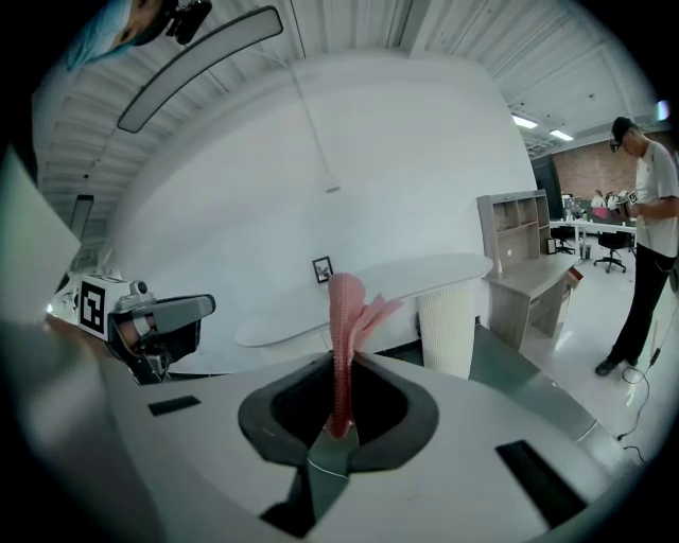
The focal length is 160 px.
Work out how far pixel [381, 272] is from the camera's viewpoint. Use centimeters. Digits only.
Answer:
86.9
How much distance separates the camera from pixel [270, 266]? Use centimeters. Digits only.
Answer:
103.4
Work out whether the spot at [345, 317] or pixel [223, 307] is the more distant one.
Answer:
pixel [223, 307]
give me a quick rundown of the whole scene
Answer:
It's a bright white-walled office with a desk and shelf unit, a long rounded white surface by the wall and a small framed picture. A person in a white top and dark cap stands on the right, with office chairs and a brick wall behind. Another gripper with a black and white marker is on the left, and a pink item is up close in the middle.
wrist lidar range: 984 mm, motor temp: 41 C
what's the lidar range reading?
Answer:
984 mm
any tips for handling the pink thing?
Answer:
Grip it gently, it looks soft and floppy.
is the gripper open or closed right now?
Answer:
It looks closed on a pink, textured item.
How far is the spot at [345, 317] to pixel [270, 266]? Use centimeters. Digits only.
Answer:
105.8
